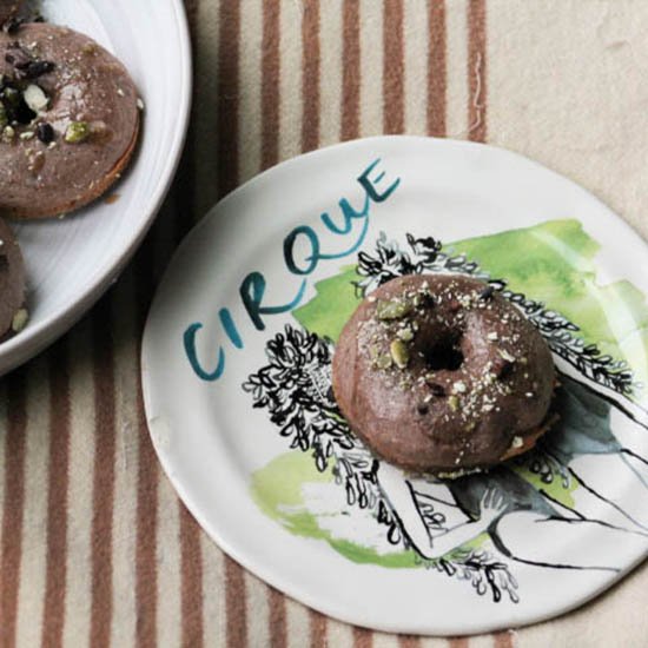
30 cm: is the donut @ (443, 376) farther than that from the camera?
Yes

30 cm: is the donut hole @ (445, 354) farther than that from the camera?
Yes

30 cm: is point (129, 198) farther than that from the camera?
Yes

